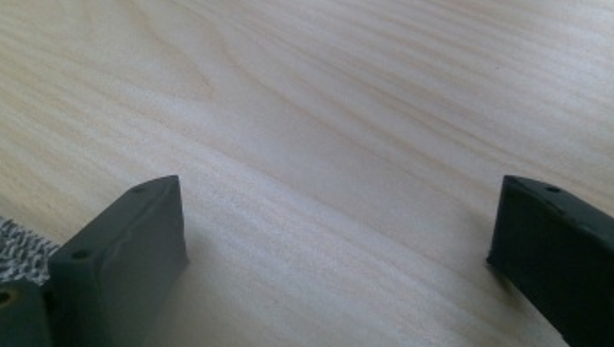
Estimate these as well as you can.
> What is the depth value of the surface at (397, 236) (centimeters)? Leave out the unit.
10.4
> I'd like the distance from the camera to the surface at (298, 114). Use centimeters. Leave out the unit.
12.4
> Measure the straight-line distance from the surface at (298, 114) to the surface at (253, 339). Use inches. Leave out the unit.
2.7
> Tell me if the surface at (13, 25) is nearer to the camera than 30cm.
Yes.
